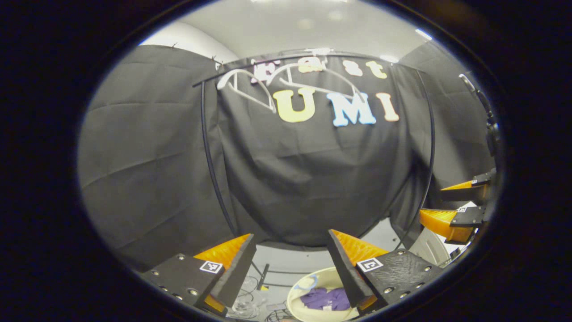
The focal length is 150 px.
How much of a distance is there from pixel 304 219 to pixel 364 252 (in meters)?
1.105

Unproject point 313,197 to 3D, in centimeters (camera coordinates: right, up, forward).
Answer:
(21.0, -29.2, 103.2)

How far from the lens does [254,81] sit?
3.463 ft

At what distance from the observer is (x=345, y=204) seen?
3.365 ft

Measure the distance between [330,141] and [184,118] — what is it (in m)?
1.084

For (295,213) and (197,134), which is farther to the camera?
(295,213)

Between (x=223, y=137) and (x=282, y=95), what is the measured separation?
619 mm

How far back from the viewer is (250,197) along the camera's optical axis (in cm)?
107.5

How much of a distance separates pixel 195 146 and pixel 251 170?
0.483 m

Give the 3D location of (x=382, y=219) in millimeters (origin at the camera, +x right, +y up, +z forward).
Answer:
(1078, -718, 1196)

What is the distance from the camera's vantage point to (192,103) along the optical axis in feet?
2.799

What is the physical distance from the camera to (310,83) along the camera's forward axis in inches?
40.66

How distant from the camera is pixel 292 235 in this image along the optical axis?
45.21 inches

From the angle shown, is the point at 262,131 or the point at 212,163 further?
the point at 262,131

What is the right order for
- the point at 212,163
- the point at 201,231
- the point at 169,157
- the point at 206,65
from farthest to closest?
the point at 206,65 > the point at 201,231 > the point at 169,157 > the point at 212,163

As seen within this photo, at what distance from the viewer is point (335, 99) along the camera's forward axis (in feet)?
3.269

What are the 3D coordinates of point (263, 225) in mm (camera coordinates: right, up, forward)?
(-199, -644, 1167)

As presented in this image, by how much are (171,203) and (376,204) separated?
5.162 ft

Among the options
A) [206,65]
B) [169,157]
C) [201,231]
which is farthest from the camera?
[206,65]

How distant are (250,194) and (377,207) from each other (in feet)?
3.696

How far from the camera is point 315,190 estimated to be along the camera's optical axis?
1.020 metres

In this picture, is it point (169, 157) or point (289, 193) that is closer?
point (169, 157)

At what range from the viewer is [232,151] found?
1.069m
